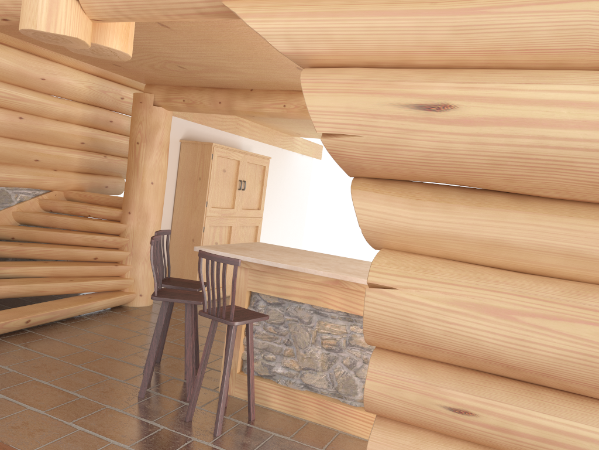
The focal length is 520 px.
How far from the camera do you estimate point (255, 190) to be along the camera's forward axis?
29.5ft

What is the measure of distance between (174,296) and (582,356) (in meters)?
3.17

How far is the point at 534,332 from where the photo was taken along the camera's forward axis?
201 centimetres

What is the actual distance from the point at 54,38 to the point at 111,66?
3068mm

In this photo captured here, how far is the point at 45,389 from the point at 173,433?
4.09 feet

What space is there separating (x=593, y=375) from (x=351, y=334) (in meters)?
2.36

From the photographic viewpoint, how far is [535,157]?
200 centimetres

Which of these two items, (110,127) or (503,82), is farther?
(110,127)

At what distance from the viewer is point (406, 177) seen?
2.35m

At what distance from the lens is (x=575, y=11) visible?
201 centimetres

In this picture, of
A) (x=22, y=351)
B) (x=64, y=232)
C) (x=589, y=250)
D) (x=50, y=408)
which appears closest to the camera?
(x=589, y=250)

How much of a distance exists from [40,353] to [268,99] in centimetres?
371

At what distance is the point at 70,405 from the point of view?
157 inches

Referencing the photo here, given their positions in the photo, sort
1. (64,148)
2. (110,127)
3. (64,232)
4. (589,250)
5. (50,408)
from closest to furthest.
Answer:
1. (589,250)
2. (50,408)
3. (64,232)
4. (64,148)
5. (110,127)

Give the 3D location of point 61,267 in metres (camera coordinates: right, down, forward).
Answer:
(-2.96, 0.53, 6.44)

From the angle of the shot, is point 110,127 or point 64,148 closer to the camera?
point 64,148

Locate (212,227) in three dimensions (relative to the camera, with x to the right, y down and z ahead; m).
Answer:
(-1.34, 0.04, 7.93)

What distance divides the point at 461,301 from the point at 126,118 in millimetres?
7459

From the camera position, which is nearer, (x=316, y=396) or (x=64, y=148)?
(x=316, y=396)

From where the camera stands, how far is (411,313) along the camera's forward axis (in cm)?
220

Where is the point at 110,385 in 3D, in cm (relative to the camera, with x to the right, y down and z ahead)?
(-162, 138, 444)

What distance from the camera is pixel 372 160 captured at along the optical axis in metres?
2.31

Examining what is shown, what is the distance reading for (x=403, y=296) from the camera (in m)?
2.21
